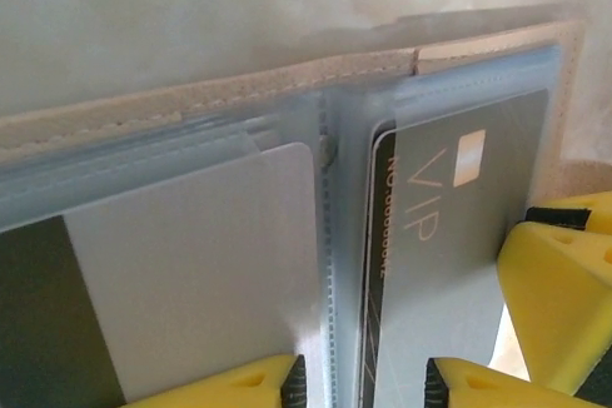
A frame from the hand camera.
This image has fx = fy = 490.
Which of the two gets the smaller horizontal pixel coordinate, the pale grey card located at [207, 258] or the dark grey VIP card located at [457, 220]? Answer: The pale grey card
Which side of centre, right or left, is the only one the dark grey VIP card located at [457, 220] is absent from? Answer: Left
